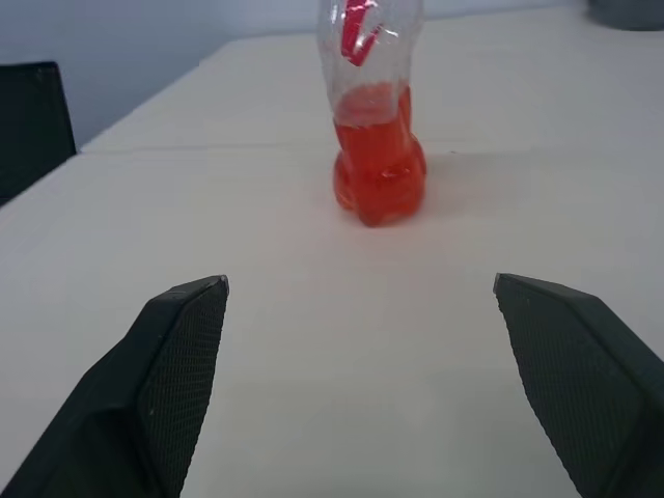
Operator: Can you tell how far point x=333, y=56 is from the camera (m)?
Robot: 0.203
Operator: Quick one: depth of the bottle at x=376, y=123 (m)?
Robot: 0.215
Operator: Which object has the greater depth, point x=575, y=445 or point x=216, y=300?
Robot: point x=216, y=300
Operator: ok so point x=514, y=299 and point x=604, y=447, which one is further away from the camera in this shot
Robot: point x=514, y=299
